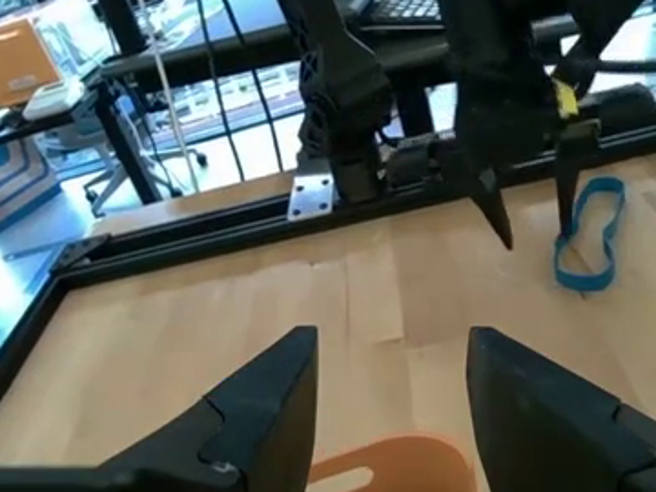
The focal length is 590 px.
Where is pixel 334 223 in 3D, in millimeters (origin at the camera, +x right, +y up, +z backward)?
(7, 24, -631)

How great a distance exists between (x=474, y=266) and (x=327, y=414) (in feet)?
0.616

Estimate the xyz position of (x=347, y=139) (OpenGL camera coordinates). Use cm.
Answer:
(2.0, 10.9, -60.2)

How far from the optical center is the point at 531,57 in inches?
14.03

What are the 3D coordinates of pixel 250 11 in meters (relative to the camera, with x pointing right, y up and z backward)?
(-0.130, 0.396, -0.999)

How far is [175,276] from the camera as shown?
64.2 centimetres

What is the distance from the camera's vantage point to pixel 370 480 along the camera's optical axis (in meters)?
0.302

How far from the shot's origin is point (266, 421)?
6.8 cm

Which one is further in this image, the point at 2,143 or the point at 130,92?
the point at 2,143

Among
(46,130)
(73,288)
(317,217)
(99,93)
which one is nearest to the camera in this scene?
(317,217)

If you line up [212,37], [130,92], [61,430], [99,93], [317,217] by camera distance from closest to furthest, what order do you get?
[61,430]
[317,217]
[212,37]
[130,92]
[99,93]

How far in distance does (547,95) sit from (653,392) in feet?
0.644

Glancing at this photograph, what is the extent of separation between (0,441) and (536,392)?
54.2cm

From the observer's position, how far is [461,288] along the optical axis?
0.494 metres

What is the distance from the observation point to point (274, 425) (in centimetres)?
6.8

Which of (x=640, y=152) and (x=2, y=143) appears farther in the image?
(x=2, y=143)

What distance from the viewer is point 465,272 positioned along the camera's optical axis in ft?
1.675

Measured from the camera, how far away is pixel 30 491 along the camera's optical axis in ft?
0.115

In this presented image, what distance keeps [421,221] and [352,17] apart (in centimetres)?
45.0

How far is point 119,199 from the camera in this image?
307.5 cm

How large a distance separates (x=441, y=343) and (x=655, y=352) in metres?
0.146

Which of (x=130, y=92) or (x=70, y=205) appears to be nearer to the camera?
(x=130, y=92)

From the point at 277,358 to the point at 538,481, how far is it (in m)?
0.040
